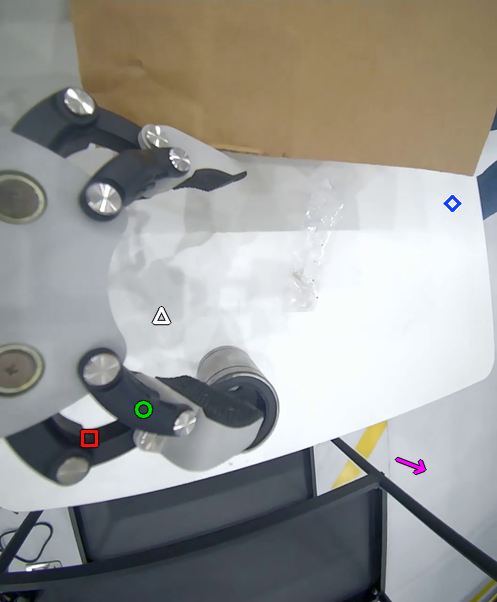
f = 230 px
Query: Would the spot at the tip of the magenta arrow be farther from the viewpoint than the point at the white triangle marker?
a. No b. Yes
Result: b.
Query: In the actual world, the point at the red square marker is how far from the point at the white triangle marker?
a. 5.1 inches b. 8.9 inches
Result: a.
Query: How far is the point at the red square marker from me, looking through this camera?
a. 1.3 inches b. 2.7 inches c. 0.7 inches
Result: b.
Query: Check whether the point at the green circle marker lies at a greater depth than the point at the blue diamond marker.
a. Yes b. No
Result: b.
